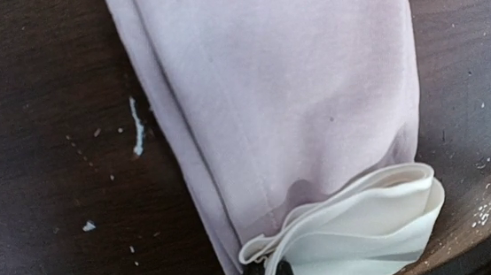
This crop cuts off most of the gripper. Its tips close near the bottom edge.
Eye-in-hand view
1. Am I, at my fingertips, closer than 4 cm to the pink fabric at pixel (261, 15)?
No
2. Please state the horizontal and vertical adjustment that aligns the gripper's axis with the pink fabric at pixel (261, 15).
Left: 0.2 cm / up: 8.0 cm
